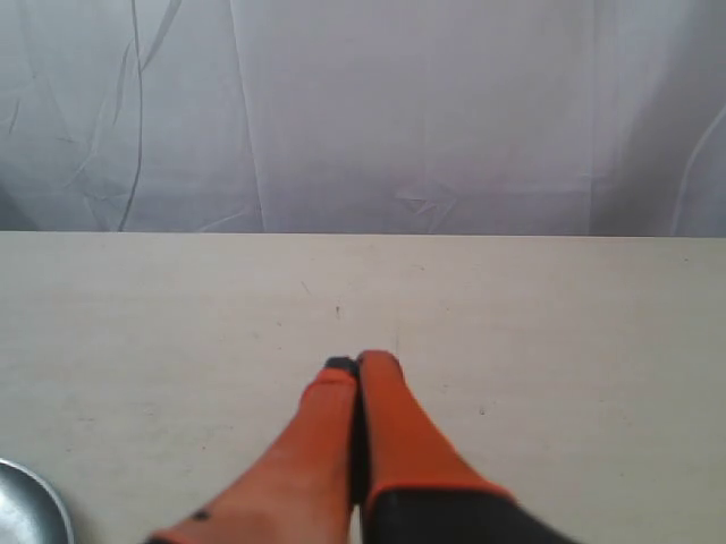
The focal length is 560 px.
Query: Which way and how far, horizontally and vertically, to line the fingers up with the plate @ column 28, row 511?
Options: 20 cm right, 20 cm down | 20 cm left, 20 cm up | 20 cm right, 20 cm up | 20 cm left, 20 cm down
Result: 20 cm left, 20 cm down
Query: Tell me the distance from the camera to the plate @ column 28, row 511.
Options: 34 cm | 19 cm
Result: 34 cm
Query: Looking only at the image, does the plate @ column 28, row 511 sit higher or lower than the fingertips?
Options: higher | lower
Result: lower
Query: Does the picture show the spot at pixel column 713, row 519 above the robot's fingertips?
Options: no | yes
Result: no
